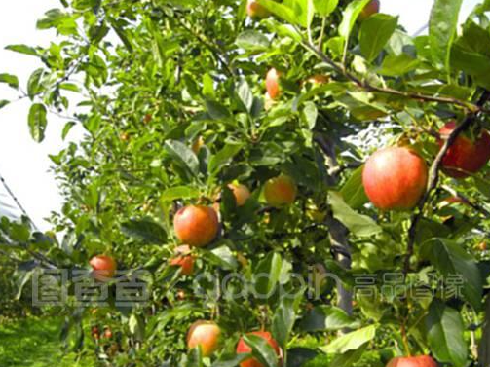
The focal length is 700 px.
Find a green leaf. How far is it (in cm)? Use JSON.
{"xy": [446, 18], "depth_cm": 69.3}
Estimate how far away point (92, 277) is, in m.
1.154
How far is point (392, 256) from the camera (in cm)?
91.9
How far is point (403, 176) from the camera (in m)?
0.776
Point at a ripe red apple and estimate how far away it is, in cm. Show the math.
Location: (395, 178)
Endpoints: (362, 178), (426, 178)
Apparent size = 426 − 362 = 64 px
Real size ≈ 7.1 cm
Distance from the camera = focal length × real size / apparent size = 700 × 7.1 / 64 = 77.7 cm
